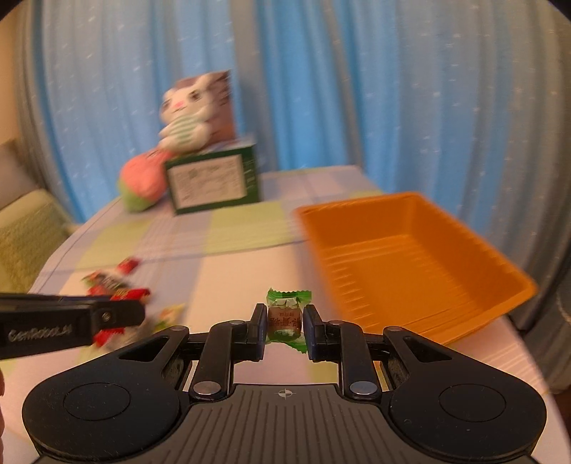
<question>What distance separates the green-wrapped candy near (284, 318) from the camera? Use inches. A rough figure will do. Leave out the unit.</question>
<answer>5</answer>
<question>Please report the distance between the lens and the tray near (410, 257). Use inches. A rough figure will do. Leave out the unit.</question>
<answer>14</answer>
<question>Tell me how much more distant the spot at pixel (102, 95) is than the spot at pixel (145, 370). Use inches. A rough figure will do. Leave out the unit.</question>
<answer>29</answer>
